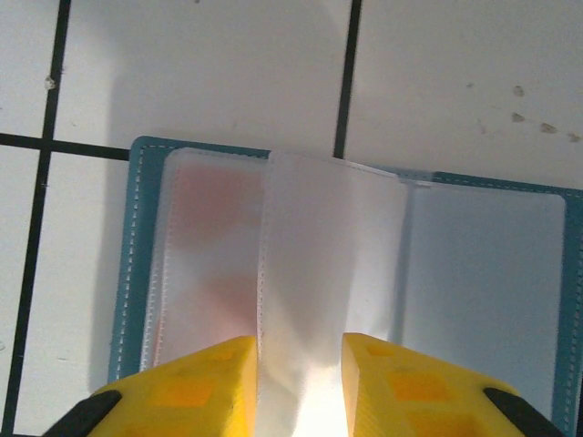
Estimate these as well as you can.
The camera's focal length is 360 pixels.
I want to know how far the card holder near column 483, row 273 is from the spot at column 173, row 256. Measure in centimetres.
Around 10.8 centimetres.
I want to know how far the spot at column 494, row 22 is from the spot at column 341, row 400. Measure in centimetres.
Around 14.2 centimetres.
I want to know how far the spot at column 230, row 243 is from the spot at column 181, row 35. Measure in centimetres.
Around 7.4 centimetres.
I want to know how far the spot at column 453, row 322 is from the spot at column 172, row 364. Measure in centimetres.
Around 9.7 centimetres.
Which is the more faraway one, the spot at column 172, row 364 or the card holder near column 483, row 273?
The card holder near column 483, row 273 is deeper.
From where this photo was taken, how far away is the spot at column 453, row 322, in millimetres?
Looks like 126 millimetres.
